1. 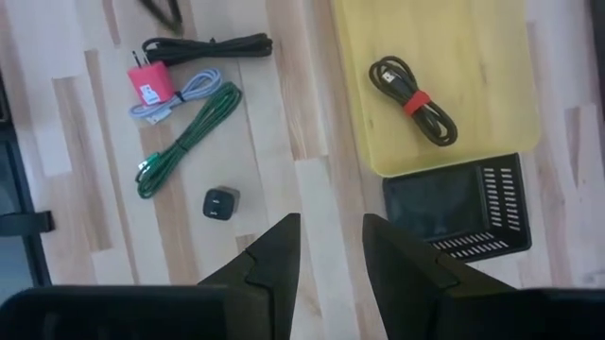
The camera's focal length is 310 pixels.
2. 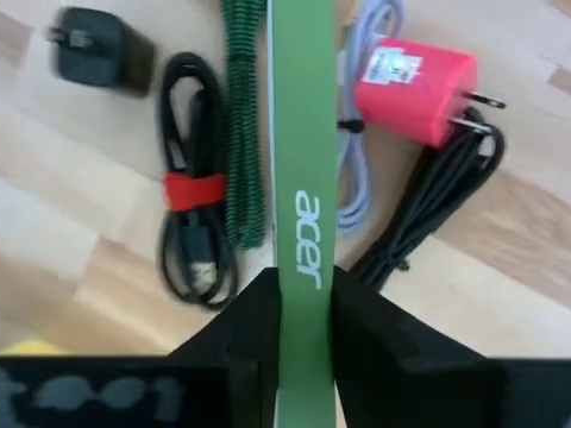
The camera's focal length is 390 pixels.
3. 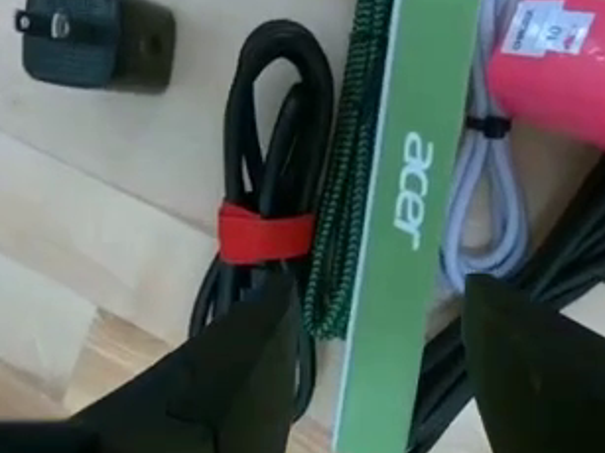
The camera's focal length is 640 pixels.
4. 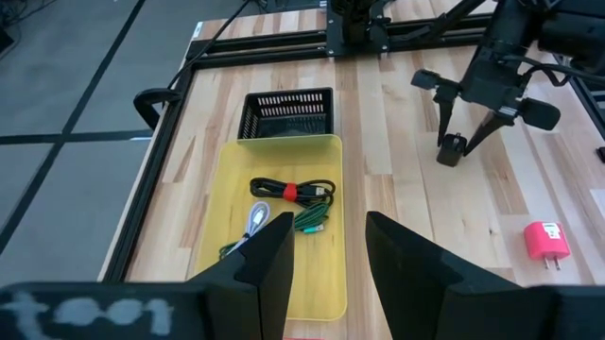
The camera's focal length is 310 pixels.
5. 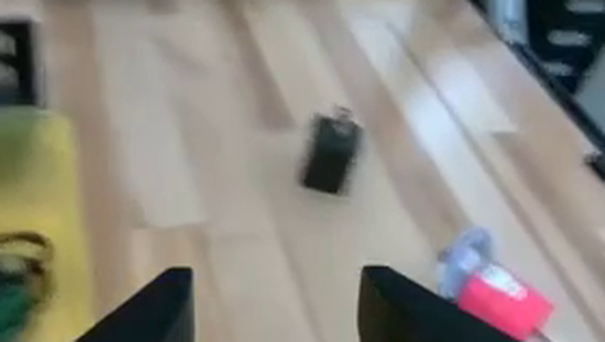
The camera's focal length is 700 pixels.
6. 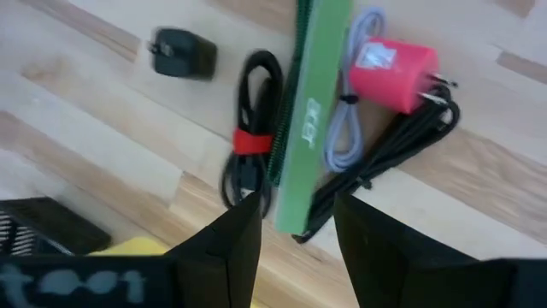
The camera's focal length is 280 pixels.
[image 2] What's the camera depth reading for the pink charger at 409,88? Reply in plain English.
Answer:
The estimated depth of the pink charger at 409,88 from the camera is 156 millimeters.
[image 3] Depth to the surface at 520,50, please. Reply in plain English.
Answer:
From where the picture was taken, the surface at 520,50 is about 161 millimeters away.
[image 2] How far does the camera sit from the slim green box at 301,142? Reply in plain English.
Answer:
The camera sees the slim green box at 301,142 at a depth of 89 millimeters.
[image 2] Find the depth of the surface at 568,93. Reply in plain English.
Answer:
Looking through the camera, the surface at 568,93 is about 187 millimeters away.
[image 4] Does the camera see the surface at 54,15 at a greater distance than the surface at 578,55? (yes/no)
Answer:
Yes.
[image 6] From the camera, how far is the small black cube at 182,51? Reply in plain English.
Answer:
The camera sees the small black cube at 182,51 at a depth of 188 millimeters.
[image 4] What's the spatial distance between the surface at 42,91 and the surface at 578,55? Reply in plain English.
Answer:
A straight line from the surface at 42,91 to the surface at 578,55 would be 2935 millimeters long.
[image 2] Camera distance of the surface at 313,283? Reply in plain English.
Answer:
The estimated depth of the surface at 313,283 from the camera is 91 millimeters.
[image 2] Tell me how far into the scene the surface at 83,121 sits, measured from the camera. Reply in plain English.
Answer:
The surface at 83,121 sits 212 millimeters from the camera.
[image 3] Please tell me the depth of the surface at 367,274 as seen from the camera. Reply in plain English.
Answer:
The range from the camera to the surface at 367,274 is 130 millimeters.
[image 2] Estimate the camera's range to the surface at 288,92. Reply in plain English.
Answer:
Measured from the camera, the surface at 288,92 is 87 millimeters away.
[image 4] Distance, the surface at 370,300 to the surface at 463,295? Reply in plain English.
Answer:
The real-world distance between the surface at 370,300 and the surface at 463,295 is approximately 370 millimeters.
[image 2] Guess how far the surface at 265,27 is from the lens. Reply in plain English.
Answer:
As far as I can tell, the surface at 265,27 is 194 millimeters from the camera.
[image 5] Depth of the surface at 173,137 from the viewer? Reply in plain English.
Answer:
The distance from the camera to the surface at 173,137 is 479 millimeters.
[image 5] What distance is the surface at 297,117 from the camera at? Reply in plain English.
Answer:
From the lens, the surface at 297,117 is about 521 millimeters away.
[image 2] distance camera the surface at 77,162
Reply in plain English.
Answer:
The surface at 77,162 lies at roughly 216 millimeters from the camera.
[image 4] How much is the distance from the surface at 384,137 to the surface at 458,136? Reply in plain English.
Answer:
Straight-line distance, the surface at 384,137 to the surface at 458,136: 117 millimeters.
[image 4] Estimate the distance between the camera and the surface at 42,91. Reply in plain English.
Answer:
The surface at 42,91 lies at roughly 2208 millimeters from the camera.
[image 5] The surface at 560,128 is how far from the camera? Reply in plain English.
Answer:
From the lens, the surface at 560,128 is about 578 millimeters away.
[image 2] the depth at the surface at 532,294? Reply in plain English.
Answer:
The camera is separated from the surface at 532,294 by 203 millimeters.
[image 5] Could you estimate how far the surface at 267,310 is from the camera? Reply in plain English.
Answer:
The estimated depth of the surface at 267,310 from the camera is 389 millimeters.
